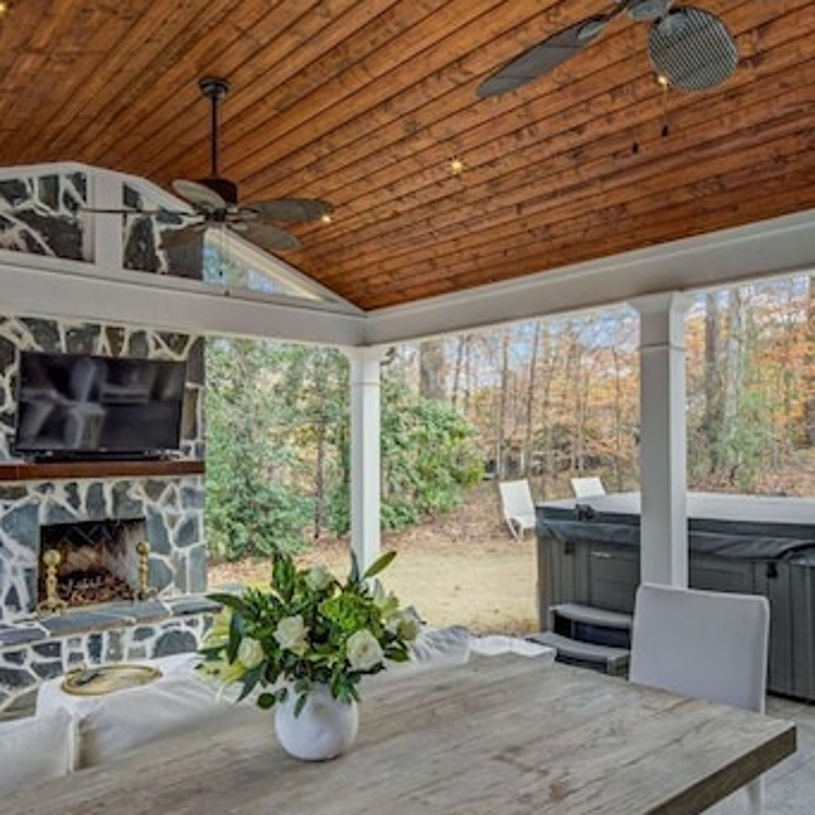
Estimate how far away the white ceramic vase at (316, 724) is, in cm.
173.9
